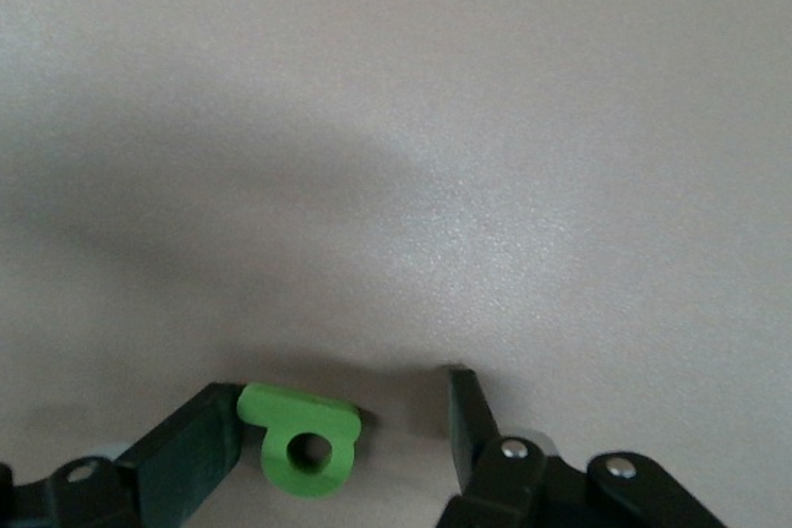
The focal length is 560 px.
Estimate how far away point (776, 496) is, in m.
0.16
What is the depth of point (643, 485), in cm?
9.9
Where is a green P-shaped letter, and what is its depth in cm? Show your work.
Location: (291, 414)
Endpoints: (282, 489), (304, 394)
Span in pixels = √((304 − 282)² + (489 − 394)²) = 98 px
Real span ≈ 2.4 cm
Distance = focal length × real span ÷ span in pixels = 560 × 2.4 ÷ 98 = 13.7 cm
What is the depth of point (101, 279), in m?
0.14
